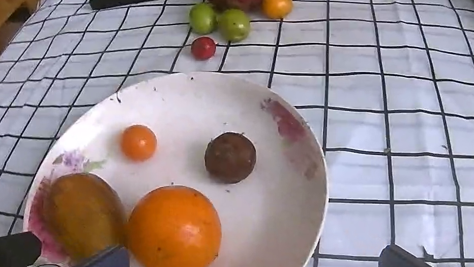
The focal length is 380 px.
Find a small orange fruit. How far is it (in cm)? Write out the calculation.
Pixel: (139, 142)
Opposite edges: (136, 125), (140, 162)
Apparent size = √((140 - 136)² + (162 - 125)²) = 37 px
Real size ≈ 2.7 cm
Depth = focal length · real size / apparent size = 380 · 2.7 / 37 = 27.7 cm
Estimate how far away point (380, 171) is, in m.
0.250
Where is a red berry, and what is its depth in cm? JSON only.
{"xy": [203, 47], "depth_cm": 33.4}
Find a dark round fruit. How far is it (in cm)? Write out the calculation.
Pixel: (231, 158)
Opposite edges: (204, 158), (256, 158)
Apparent size = 256 - 204 = 52 px
Real size ≈ 3.4 cm
Depth = focal length · real size / apparent size = 380 · 3.4 / 52 = 24.8 cm
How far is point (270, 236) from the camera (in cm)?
22.5
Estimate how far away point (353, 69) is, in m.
0.312
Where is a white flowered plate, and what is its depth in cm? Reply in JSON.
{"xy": [286, 209], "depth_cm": 23.2}
